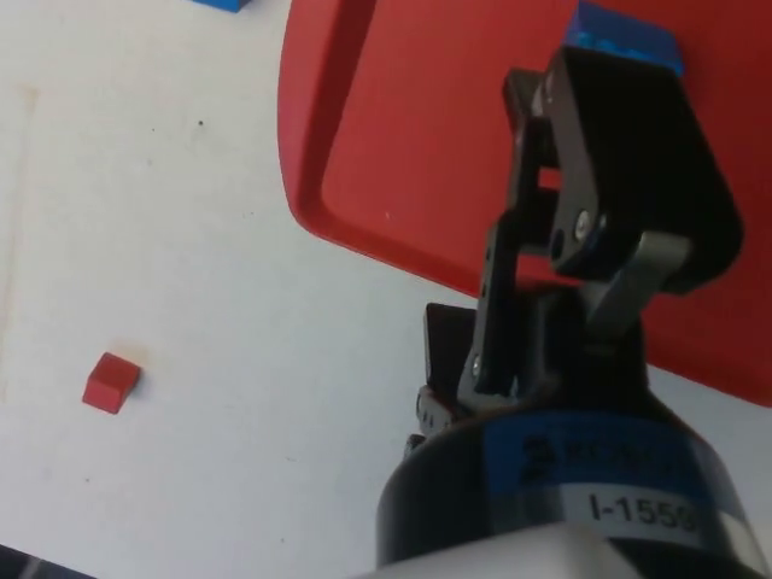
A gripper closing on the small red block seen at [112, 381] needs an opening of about 31 millimeters.
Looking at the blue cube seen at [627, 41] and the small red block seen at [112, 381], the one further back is the small red block.
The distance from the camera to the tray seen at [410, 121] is 411 millimeters.
